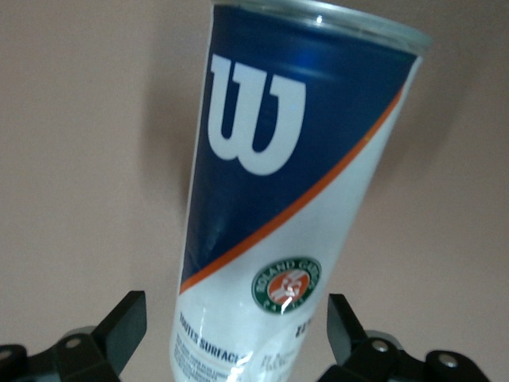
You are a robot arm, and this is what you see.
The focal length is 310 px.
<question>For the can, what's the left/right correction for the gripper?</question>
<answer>right by 2.5 cm</answer>
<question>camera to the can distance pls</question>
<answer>8.6 cm</answer>
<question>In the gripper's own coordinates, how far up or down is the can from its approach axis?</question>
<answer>up by 10.1 cm</answer>
